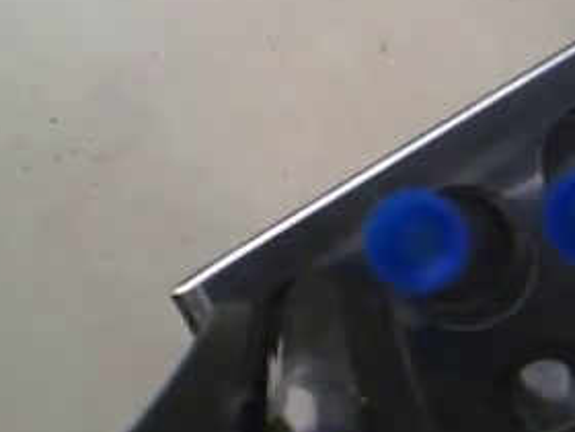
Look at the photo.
What's the camera depth reading for the spot at pixel (97, 291)? Approximately 25.0 centimetres
Not the pixel distance, the real one: how far is the spot at pixel (9, 402) from the spot at pixel (62, 324)? Approximately 2.2 centimetres
Which one is more in the foreground, the spot at pixel (288, 276) or the spot at pixel (138, 375)? The spot at pixel (288, 276)
Given the spot at pixel (62, 324) and the spot at pixel (434, 315), return the one farther from the camera. The spot at pixel (62, 324)
Work out how far the spot at pixel (9, 402) is from the camera's viewpoint. Approximately 25.3 centimetres
What distance separates the spot at pixel (288, 276) from the spot at pixel (543, 299)? Approximately 3.8 centimetres
Report the depth value at the spot at pixel (543, 299). Approximately 15.2 centimetres
